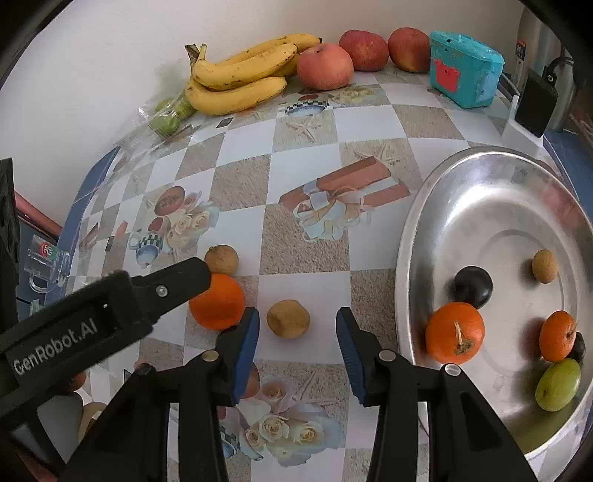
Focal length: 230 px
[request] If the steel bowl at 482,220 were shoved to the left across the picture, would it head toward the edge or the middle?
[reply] the middle
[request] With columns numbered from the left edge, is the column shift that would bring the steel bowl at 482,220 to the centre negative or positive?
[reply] negative
